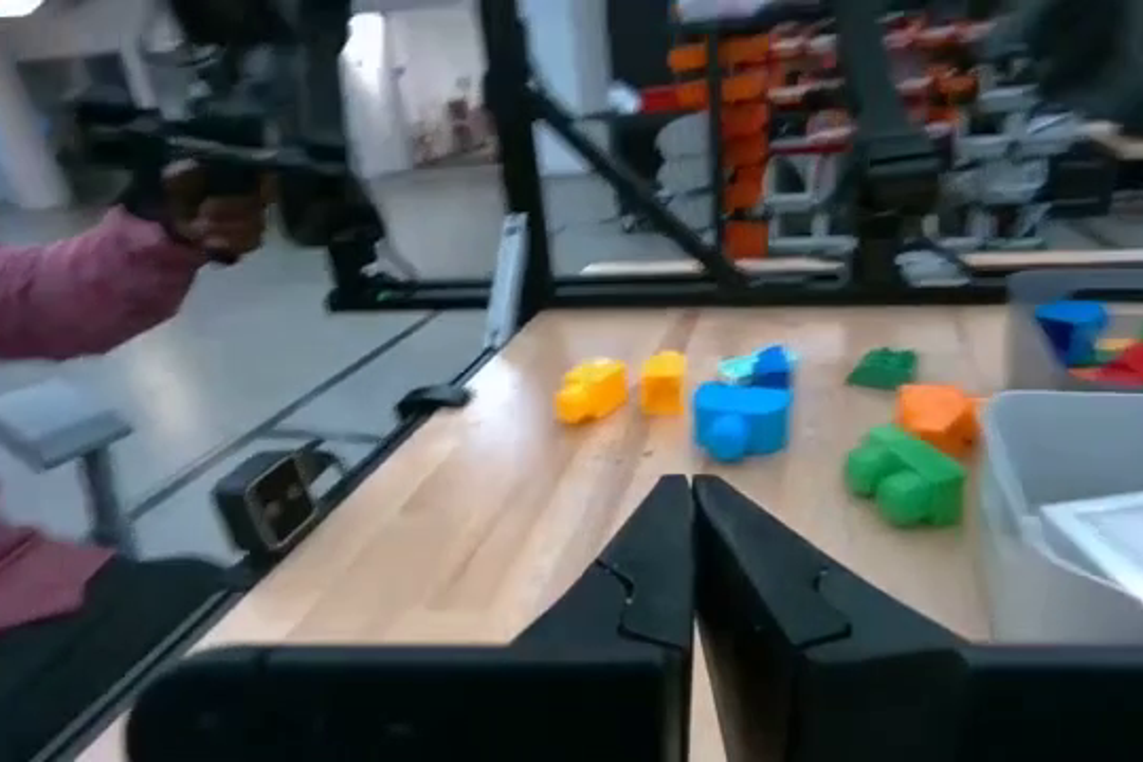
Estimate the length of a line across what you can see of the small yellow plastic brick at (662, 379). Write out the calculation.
Physical size ≈ 5.0 cm
Endpoints: (662, 352), (662, 413)
Apparent size = 413 − 352 = 61 px
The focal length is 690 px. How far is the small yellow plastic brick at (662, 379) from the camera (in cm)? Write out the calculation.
Distance from the camera = focal length × physical size ÷ apparent size = 690 × 5.0 ÷ 61 = 56.6 cm
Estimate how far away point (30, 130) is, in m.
4.202
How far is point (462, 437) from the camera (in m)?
0.522
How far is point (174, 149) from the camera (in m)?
0.421
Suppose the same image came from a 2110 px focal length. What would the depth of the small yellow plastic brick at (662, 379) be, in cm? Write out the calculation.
Distance from the camera = focal length × physical size ÷ apparent size = 2110 × 5.0 ÷ 61 = 173.0 cm
